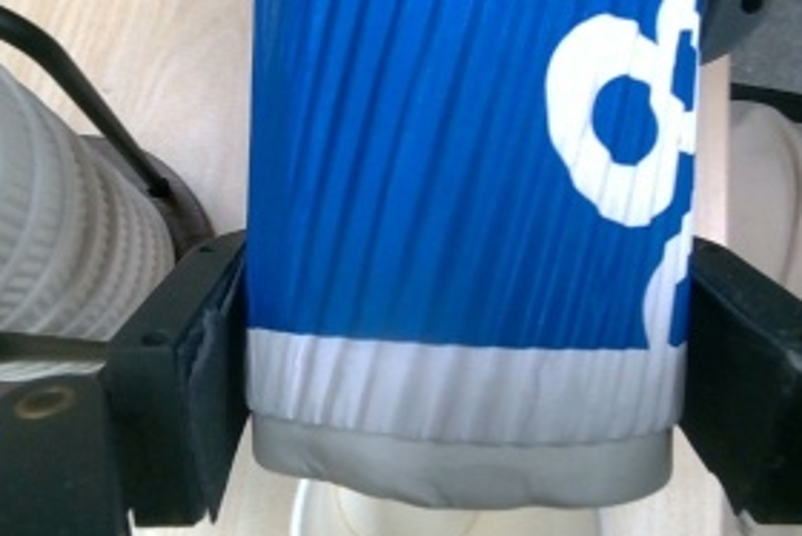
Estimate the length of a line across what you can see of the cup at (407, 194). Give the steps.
True size ≈ 5.1 cm
Edge pixels: (251, 190), (692, 202)
Size in pixels = √((692 − 251)² + (202 − 190)²) = 441 px
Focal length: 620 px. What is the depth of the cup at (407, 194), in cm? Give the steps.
Depth = focal length × true size ÷ size in pixels = 620 × 5.1 ÷ 441 = 7.2 cm
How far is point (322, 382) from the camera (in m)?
0.070
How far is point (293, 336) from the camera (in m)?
0.071
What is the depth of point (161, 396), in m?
0.067
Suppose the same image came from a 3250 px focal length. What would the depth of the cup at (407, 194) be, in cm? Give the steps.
Depth = focal length × true size ÷ size in pixels = 3250 × 5.1 ÷ 441 = 37.6 cm
